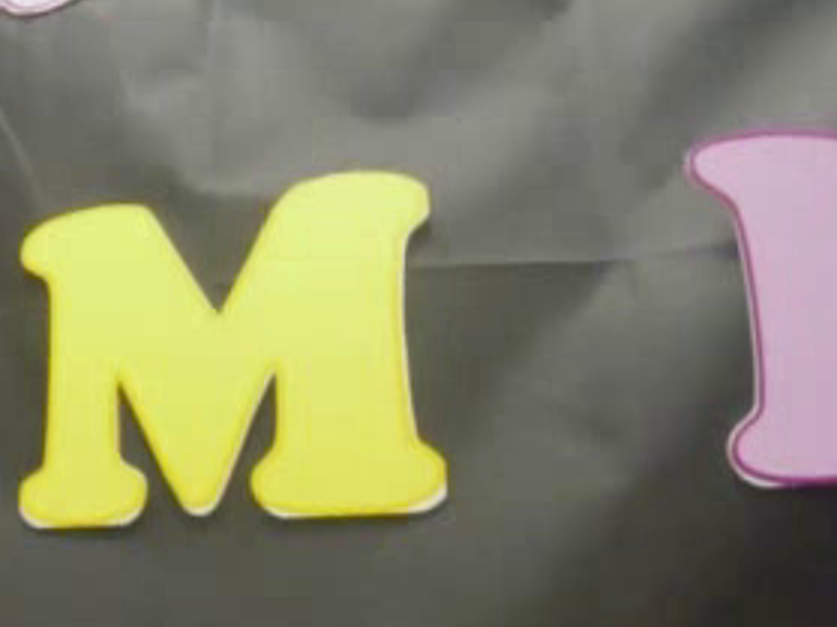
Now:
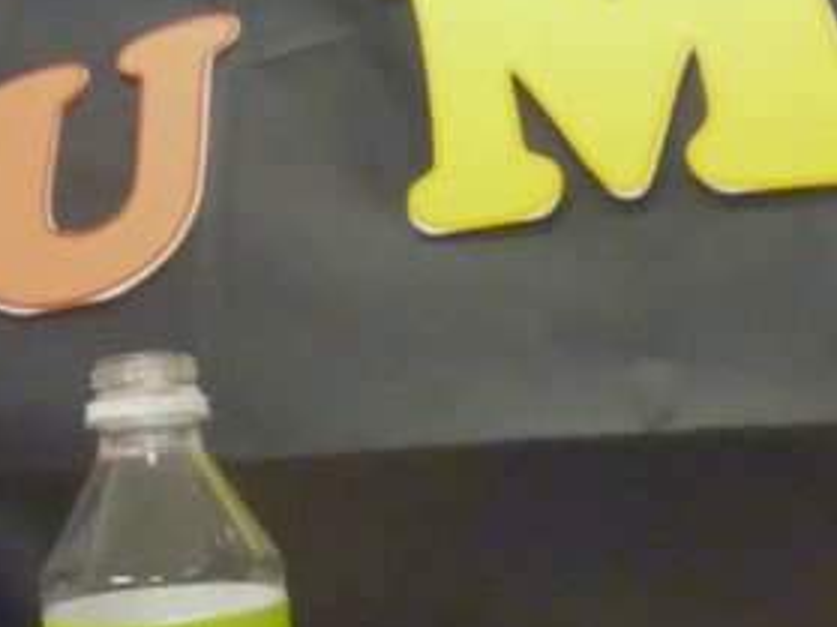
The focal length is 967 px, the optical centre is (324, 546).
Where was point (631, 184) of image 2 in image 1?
[202, 501]
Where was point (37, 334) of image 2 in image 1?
out of view
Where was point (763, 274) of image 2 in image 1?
[303, 591]
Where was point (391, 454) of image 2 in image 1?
out of view
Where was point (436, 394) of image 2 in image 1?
out of view
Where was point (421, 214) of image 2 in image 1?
[30, 507]
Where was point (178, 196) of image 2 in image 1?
out of view
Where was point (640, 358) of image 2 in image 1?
out of view
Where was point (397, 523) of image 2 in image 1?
out of view
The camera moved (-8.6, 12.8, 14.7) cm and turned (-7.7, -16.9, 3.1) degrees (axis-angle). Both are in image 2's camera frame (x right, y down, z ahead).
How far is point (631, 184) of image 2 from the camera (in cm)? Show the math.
In image 1: (202, 501)
Lens distortion: too large to triangulate
Depth by eye: about 56.7 cm
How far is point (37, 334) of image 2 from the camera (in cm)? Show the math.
In image 1: out of view, so can't triangulate
Depth by eye: about 79.1 cm
